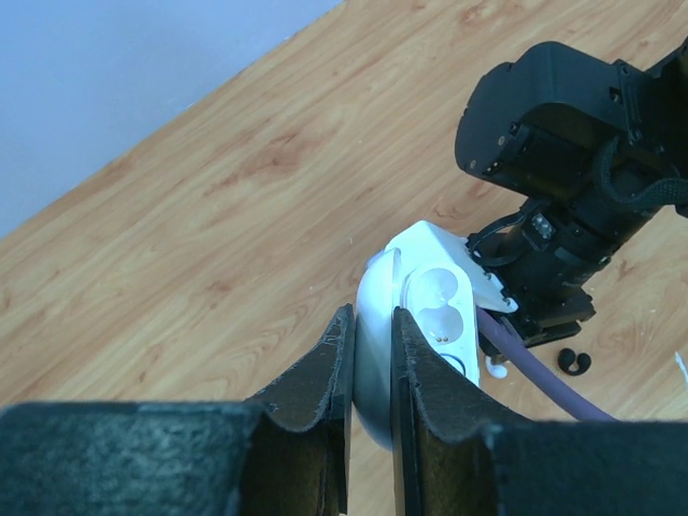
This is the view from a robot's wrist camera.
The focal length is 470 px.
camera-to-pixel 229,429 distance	0.034m
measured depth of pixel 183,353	0.475m
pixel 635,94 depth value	0.204m
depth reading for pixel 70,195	0.589m
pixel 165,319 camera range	0.494m
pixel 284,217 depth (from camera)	0.516m
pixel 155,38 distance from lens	0.529m
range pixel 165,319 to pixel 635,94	0.453m
